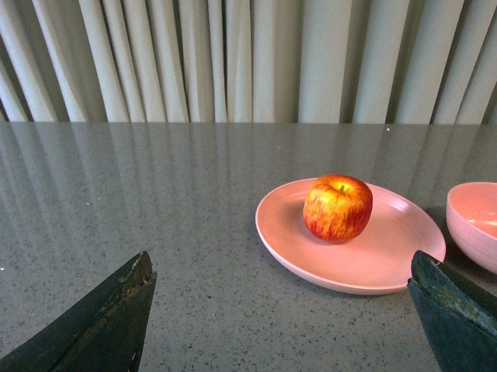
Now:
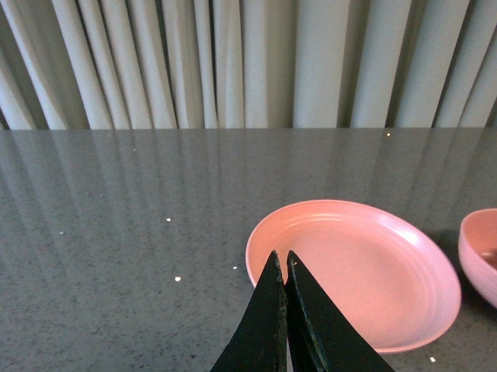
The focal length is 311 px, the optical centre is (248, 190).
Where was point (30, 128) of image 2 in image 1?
[53, 120]
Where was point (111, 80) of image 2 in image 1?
[129, 76]
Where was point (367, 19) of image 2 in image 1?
[368, 21]
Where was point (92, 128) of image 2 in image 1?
[109, 120]
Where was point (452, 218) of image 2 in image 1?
[444, 197]
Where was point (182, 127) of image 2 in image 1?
[193, 121]
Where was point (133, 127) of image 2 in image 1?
[149, 120]
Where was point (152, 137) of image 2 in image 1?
[166, 129]
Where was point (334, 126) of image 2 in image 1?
[337, 122]
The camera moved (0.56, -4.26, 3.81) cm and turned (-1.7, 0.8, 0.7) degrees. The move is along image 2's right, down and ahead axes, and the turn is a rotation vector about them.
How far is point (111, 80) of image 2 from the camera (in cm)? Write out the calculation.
Match in image 1: (129, 76)
Lens distortion: small
With the camera's turn undone = (129, 76) rotated by (1.7, -0.8, -0.7) degrees = (121, 66)
Shift in y = 66 - 80 = -14 px
Pixels from centre = 66 - 190 = -124 px
Depth = (focal length * move down - pixels from centre * move ahead) / shift = (311 * (-4.26) - (-124) * 3.81) / (-14) = (-1324.86 - (-472.44)) / (-14) = -852.42 / (-14) = 60.9 cm
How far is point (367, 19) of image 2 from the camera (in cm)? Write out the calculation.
Match in image 1: (368, 21)
Lens distortion: small
With the camera's turn undone = (368, 21) rotated by (1.7, -0.8, -0.7) degrees = (363, 8)
Shift in y = 8 - 19 = -11 px
Pixels from centre = 8 - 190 = -182 px
Depth = (focal length * move down - pixels from centre * move ahead) / shift = (311 * (-4.26) - (-182) * 3.81) / (-11) = (-1324.86 - (-693.42)) / (-11) = -631.44 / (-11) = 57.4 cm
